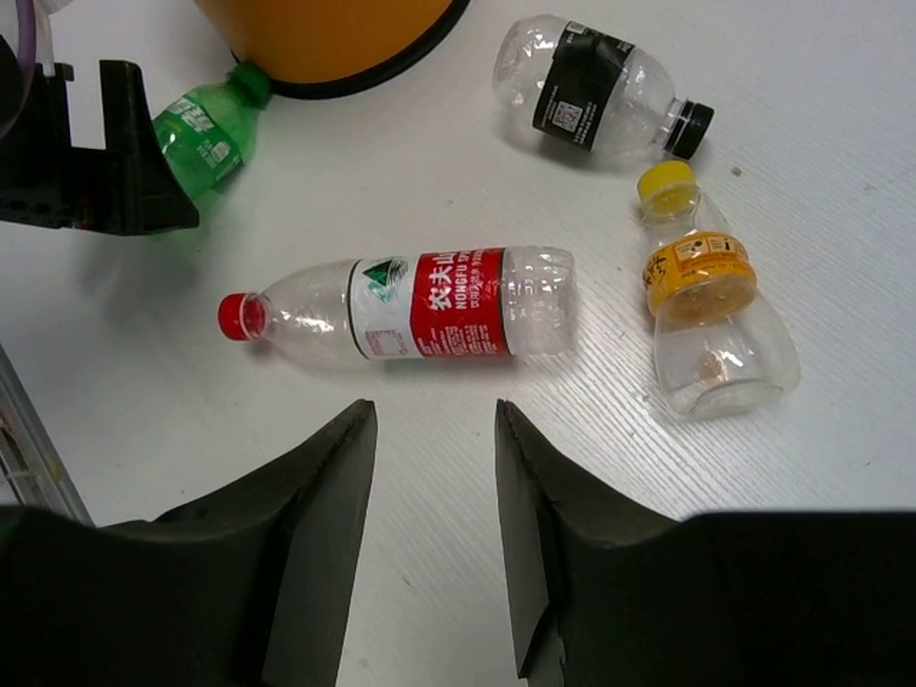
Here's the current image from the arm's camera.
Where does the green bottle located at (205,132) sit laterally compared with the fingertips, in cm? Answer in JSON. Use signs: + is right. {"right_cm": -18.5}
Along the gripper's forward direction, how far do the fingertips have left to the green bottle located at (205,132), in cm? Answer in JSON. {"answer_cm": 30.7}
